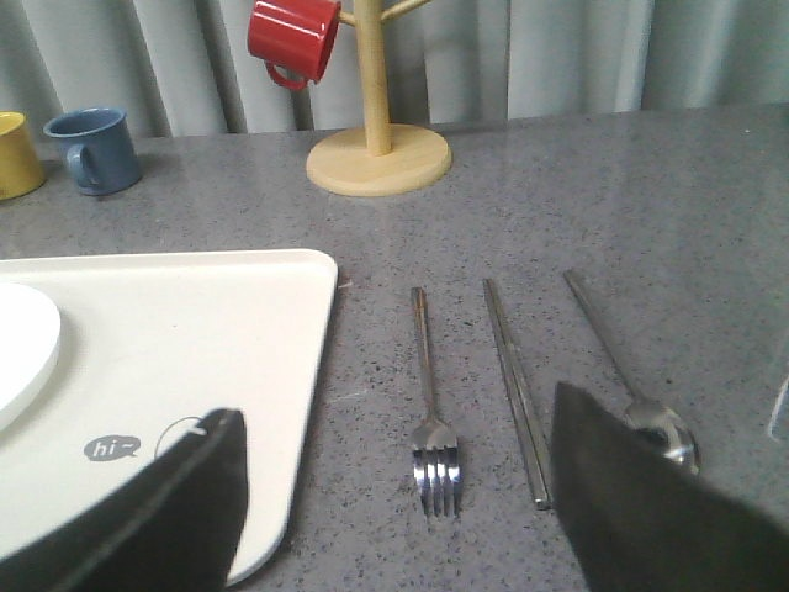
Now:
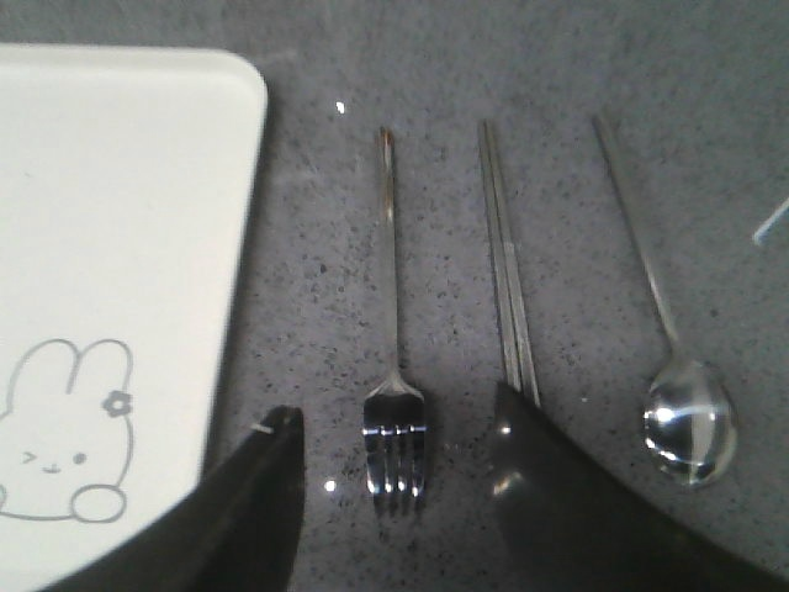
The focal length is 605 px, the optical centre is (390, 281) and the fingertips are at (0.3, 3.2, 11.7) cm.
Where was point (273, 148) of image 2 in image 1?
[340, 303]
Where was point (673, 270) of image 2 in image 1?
[634, 357]
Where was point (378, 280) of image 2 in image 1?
[418, 373]
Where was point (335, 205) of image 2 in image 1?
[385, 332]
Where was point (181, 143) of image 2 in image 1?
[279, 302]
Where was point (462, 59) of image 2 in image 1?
[469, 249]
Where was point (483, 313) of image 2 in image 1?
[496, 389]
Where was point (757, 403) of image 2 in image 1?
[712, 434]
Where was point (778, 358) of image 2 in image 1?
[723, 406]
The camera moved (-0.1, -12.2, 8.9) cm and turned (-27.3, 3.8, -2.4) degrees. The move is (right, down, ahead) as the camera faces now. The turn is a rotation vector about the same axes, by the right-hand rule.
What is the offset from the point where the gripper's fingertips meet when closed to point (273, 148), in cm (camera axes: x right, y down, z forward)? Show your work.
Match in image 1: (340, 303)
Lens distortion: small
Without the rotation = (340, 303) rotated by (27.3, -3.8, 2.4) degrees = (297, -9)
Disparity in y = -9 - 148 = -157 px
Pixels from centre = -9 - 281 = -290 px
Depth = (focal length × move down - pixels from centre × move ahead) / disparity = (605 × (-12.2) - (-290) × 8.9) / (-157) = (-7381 - (-2581)) / (-157) = -4800 / (-157) = 30.6 cm
Right of the camera = (x - centre x) × depth / focal length = (273 - 390) × 30.6 / 605 = -5.9 cm
Down from the camera = (y - centre y) × depth / focal length = (148 - 281) × 30.6 / 605 = -6.7 cm
Offset = (right, down, depth) - fingertips = (-5.9, -6.7, 30.6) - (0.3, 3.2, 11.7) = (-6.2, -9.9, 18.9) cm
Between the fingers? no
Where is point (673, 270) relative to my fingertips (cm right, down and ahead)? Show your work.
Match in image 1: (634, 357)
Lens distortion: small
Without the rotation = (634, 357) rotated by (27.3, -3.8, 2.4) degrees = (602, 71)
Disparity in y = 71 - 270 = -199 px
Pixels from centre = 71 - 281 = -210 px
Depth = (focal length × move down - pixels from centre × move ahead) / disparity = (605 × (-12.2) - (-210) × 8.9) / (-199) = (-7381 - (-1869)) / (-199) = -5512 / (-199) = 27.7 cm
Right of the camera ≈ 12.8 cm
Down from the camera ≈ -0.5 cm
Offset = (right, down, depth) - fingertips = (12.8, -0.5, 27.7) - (0.3, 3.2, 11.7) = (12.5, -3.7, 16.0) cm
Between the fingers? no
